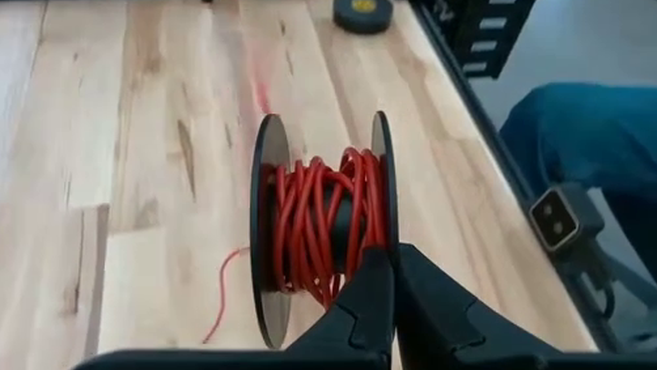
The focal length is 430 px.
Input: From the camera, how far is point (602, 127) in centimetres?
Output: 57.8
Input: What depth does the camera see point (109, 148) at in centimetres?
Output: 41.3
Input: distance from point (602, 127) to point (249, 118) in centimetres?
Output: 48.6
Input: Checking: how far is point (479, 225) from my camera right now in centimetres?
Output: 38.3
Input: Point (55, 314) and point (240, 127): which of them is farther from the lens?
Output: point (240, 127)
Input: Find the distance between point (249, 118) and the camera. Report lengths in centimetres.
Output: 44.9
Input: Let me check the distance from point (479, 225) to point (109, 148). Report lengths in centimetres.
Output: 35.6
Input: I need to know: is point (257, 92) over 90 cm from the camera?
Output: nope
